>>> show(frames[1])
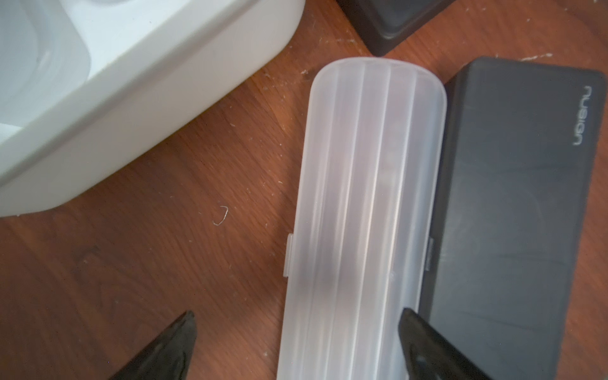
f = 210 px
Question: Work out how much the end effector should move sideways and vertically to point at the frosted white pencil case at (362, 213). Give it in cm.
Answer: 4.0cm to the right and 1.8cm up

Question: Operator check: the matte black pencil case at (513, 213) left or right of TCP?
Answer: right

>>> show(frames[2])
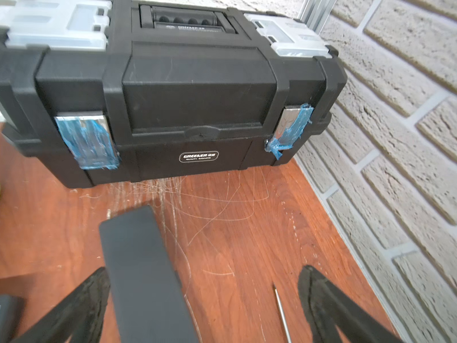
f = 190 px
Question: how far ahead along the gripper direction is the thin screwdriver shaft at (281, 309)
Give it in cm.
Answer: about 8.1cm

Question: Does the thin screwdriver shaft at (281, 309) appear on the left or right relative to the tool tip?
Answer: right

